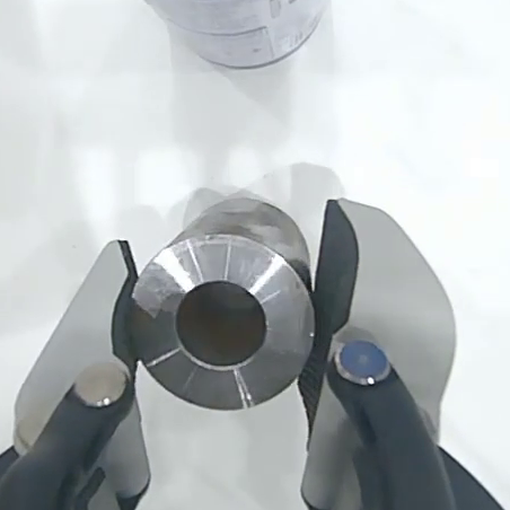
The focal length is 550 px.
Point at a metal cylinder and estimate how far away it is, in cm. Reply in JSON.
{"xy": [221, 318], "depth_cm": 9.9}
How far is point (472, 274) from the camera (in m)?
0.15
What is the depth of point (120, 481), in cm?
8.6
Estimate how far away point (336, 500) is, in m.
0.09
